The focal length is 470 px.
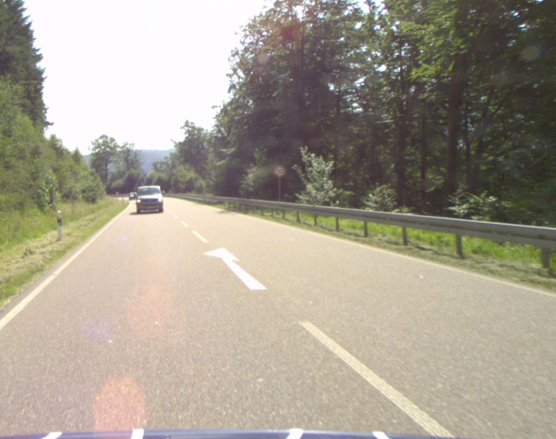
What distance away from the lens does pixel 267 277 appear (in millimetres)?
8932

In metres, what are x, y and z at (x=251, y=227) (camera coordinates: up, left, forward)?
(-0.30, 1.25, 19.10)

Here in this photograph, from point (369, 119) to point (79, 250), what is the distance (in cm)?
4511

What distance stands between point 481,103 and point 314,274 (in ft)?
118

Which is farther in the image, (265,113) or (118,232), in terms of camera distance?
(265,113)

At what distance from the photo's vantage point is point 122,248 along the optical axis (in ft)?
43.6

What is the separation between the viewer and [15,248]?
13.0m

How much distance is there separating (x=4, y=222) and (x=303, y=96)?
3612 cm

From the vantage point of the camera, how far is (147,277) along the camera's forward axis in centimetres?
890

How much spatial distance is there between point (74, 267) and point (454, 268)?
298 inches

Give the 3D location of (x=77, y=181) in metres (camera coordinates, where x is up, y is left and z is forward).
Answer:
(3.32, 18.16, 39.46)

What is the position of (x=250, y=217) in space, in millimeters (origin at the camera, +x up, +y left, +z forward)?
(77, 1650, 24313)

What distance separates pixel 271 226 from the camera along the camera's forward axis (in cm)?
1959

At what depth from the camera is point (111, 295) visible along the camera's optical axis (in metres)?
7.24

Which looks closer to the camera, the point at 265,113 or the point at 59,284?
the point at 59,284

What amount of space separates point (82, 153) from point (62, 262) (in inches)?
2411

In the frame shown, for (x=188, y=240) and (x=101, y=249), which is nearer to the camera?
(x=101, y=249)

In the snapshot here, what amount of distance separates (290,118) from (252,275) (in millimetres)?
45223

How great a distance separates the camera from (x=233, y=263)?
10.4 m

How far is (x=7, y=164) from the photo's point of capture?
85.7ft

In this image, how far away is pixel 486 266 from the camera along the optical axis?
10406 millimetres

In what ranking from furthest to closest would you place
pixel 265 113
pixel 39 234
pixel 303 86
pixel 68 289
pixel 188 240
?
pixel 265 113
pixel 303 86
pixel 39 234
pixel 188 240
pixel 68 289

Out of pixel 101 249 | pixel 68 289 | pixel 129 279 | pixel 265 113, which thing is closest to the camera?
pixel 68 289
